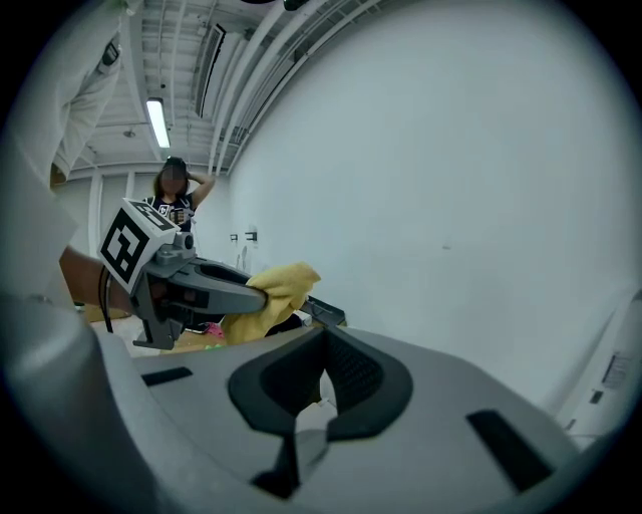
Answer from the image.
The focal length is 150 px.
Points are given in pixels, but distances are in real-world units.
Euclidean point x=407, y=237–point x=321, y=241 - 0.436 meters
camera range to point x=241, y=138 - 1.833 meters
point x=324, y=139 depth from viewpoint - 0.710 meters
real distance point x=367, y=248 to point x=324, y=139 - 0.636 meters
